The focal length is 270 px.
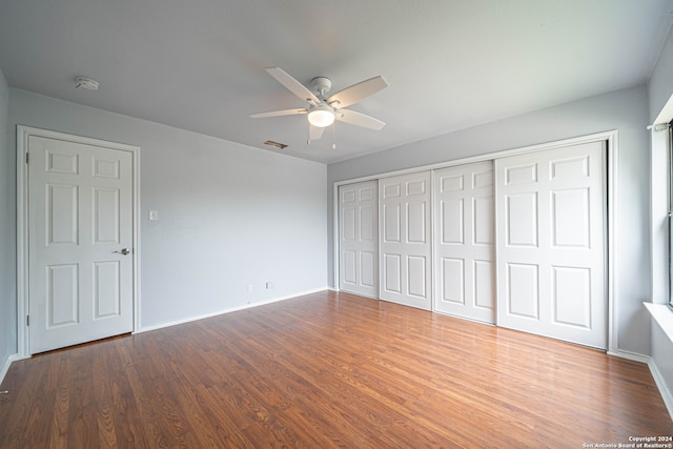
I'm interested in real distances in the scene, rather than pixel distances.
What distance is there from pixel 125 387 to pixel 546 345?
153 inches

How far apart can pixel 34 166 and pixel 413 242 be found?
4.52m

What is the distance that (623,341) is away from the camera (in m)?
2.53

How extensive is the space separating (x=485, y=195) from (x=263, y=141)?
319cm

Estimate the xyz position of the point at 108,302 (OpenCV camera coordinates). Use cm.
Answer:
(-256, 88, 303)

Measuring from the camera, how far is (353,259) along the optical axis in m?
5.07

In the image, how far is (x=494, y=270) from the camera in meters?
3.37

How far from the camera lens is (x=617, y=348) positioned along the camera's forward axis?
254 centimetres

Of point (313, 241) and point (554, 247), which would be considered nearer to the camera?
point (554, 247)

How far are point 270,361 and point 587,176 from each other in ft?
11.9

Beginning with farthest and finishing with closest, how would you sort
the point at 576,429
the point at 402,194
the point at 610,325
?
the point at 402,194
the point at 610,325
the point at 576,429

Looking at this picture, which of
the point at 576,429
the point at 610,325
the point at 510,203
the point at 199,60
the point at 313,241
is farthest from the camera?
the point at 313,241

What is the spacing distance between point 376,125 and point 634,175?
2.41m

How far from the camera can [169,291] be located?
3.46 metres

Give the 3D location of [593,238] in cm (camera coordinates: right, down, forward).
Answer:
(258, 14, 269)

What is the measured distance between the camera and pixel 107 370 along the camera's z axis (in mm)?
2350

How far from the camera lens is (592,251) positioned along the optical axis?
271cm

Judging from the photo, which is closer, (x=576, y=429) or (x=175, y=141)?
(x=576, y=429)

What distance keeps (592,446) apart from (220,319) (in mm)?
3730

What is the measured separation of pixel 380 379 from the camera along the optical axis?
2193 mm

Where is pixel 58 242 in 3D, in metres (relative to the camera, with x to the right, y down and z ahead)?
(-2.85, 0.18, 2.75)

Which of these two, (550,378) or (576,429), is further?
(550,378)

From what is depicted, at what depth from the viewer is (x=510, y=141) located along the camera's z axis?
3.20 m
